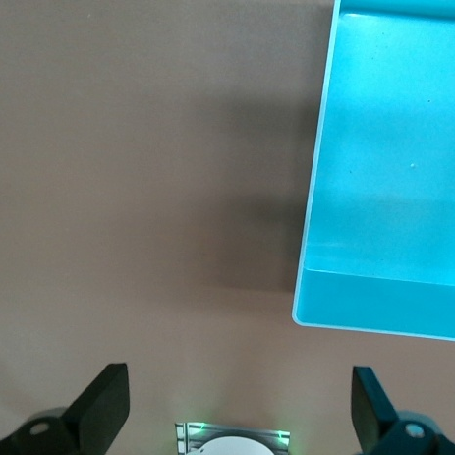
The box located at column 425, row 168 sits 35.3 centimetres from the gripper's fingertips.
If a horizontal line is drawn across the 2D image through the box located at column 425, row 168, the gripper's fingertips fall below it.
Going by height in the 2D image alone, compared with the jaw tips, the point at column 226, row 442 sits lower.
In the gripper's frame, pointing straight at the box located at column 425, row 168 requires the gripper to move up.
